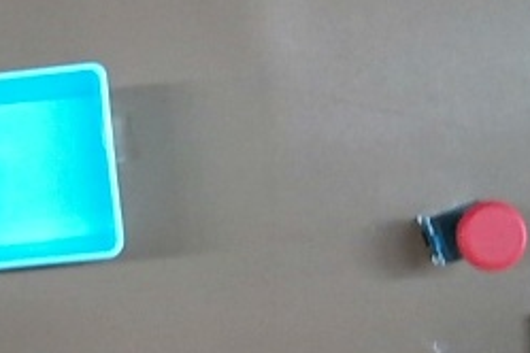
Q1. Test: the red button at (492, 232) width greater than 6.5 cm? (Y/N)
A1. N

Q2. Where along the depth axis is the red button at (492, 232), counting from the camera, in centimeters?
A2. 44.9

